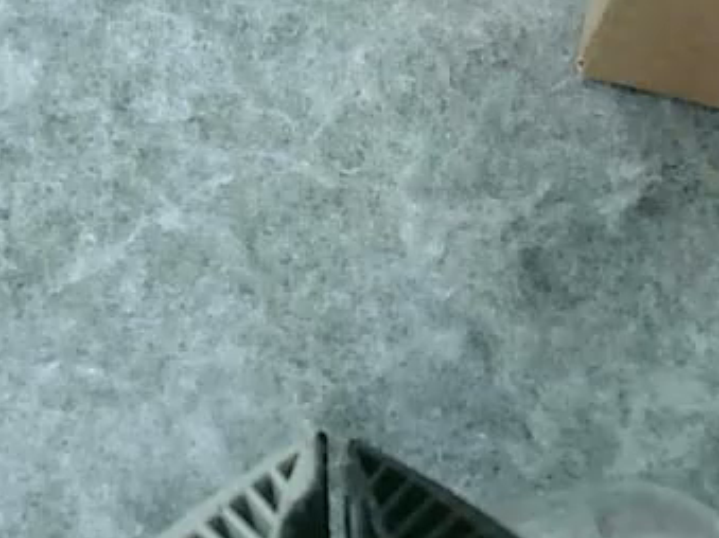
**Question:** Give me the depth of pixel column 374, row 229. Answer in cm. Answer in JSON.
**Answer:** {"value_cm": 16.1}

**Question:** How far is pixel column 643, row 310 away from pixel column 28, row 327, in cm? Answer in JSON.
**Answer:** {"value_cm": 10.0}

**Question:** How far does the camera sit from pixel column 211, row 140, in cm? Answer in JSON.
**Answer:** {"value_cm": 16.3}

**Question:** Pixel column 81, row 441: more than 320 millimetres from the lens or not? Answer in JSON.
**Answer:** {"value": false}

